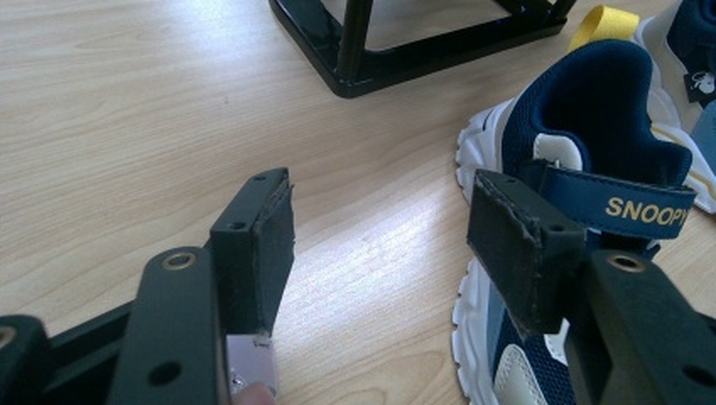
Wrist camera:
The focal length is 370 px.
point (504, 135) distance from viewpoint:
19.9cm
which nearer point (119, 22) or point (406, 346):
point (406, 346)
depth separation point (71, 307) to point (245, 78):
9.6cm
point (24, 232) observed depth:
18.8cm
